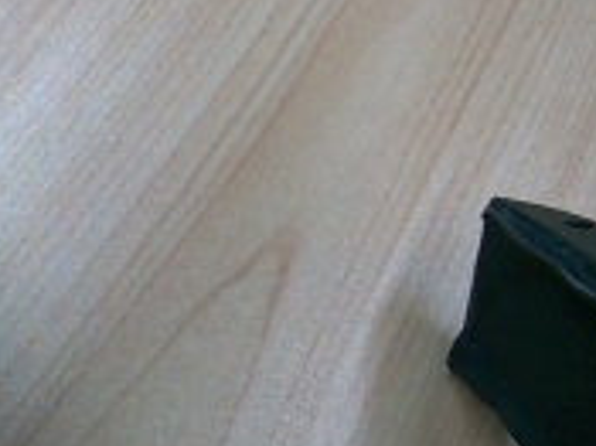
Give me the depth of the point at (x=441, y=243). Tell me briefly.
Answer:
In this image, the depth of the point at (x=441, y=243) is roughly 11.6 centimeters.
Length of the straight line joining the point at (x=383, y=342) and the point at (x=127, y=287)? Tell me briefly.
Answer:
The distance of the point at (x=383, y=342) from the point at (x=127, y=287) is about 3.6 centimeters.
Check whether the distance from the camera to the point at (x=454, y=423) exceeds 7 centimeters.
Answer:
Yes
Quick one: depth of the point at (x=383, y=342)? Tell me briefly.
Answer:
The depth of the point at (x=383, y=342) is 10.7 centimeters.
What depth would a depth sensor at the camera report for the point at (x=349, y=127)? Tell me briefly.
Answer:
The point at (x=349, y=127) sits 12.3 centimeters from the camera.
